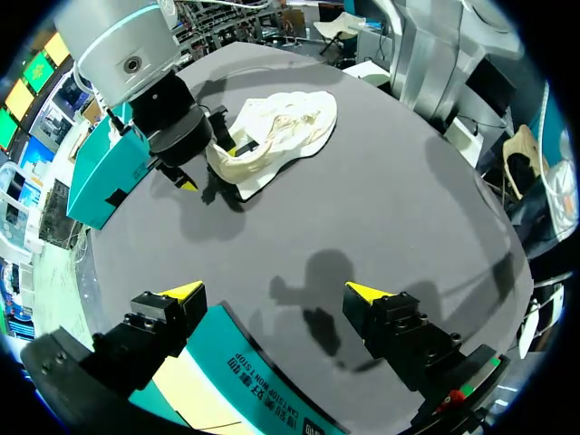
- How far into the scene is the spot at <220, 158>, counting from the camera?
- ~26.5 cm.
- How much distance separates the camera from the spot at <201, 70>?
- ~60.1 cm.
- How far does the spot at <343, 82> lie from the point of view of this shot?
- ~42.6 cm.
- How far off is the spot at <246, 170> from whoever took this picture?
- ~30.1 cm.
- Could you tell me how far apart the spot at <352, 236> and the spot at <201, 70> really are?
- ~87.8 cm.
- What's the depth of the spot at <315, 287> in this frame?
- ~27.7 cm.
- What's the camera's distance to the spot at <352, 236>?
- ~29.5 cm.
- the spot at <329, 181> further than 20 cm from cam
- Yes.
